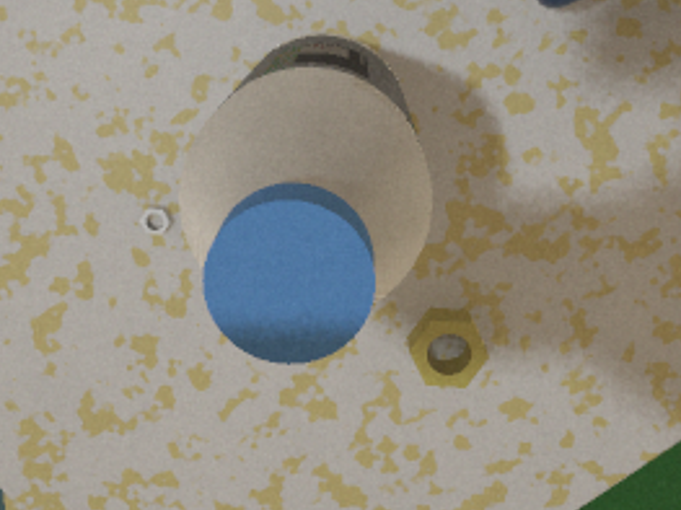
A straight line from the bottle at (306, 236) to the nut at (457, 366) would be 20.9 cm long.
The straight-line distance between the spot at pixel (73, 508) and the spot at pixel (371, 420) is 12.5 cm.
The spot at pixel (612, 187) and the spot at pixel (506, 345) sit about 7.2 cm from each other.
Measured in 3D, the distance from the spot at pixel (182, 355) to the spot at pixel (14, 464) is 8.3 cm.
Measured from the camera, the nut at (457, 366) is 36.2 cm away.
